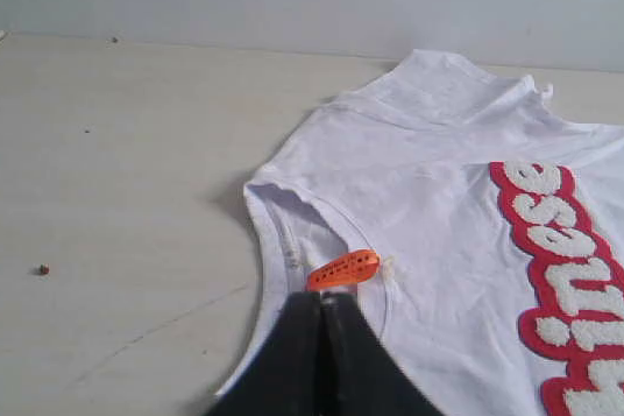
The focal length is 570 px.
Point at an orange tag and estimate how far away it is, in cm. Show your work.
Position in the image: (344, 269)
Edges: (306, 284), (381, 258)
Apparent size = √((381 - 306)² + (284 - 258)²) = 79 px
True size ≈ 4.9 cm
Distance = focal length · true size / apparent size = 570 · 4.9 / 79 = 35.4 cm
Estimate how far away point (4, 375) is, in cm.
30.2
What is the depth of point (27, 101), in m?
0.538
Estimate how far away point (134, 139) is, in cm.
49.6
